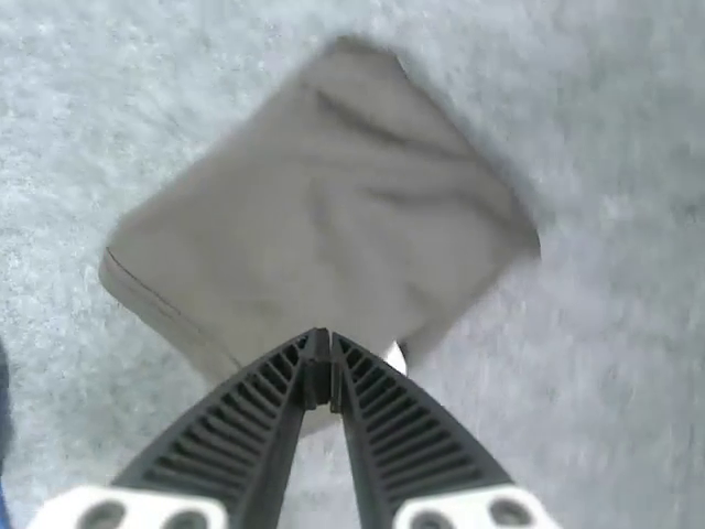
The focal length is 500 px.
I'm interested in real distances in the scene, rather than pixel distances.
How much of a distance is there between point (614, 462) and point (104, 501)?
0.256 m

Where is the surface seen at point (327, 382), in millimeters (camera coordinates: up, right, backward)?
(-29, -9, -124)

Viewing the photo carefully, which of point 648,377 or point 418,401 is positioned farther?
point 648,377

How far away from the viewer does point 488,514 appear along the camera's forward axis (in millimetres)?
73

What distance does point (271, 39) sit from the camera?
0.253 m

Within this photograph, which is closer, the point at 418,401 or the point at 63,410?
the point at 418,401

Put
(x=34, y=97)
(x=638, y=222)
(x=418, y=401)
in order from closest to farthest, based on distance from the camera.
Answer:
(x=418, y=401) → (x=638, y=222) → (x=34, y=97)

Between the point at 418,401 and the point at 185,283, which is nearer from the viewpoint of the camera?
the point at 418,401

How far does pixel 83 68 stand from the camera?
10.47 inches

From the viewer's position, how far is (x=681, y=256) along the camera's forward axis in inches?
9.47

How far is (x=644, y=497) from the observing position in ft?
0.838

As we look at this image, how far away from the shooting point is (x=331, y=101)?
0.828ft

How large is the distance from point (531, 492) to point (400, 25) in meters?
0.248

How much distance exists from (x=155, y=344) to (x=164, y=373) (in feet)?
0.055

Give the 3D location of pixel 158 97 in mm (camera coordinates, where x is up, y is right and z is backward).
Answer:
(88, -108, -263)

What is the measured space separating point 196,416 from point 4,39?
0.934 feet

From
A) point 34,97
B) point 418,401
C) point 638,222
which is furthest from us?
point 34,97

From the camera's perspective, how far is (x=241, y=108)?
25.8 cm

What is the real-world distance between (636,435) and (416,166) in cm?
17.6

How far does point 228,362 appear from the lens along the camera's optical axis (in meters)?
0.273

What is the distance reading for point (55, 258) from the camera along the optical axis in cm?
27.8

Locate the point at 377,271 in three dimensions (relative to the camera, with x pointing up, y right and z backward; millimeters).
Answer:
(-3, 7, -258)

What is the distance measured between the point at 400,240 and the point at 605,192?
10.2cm
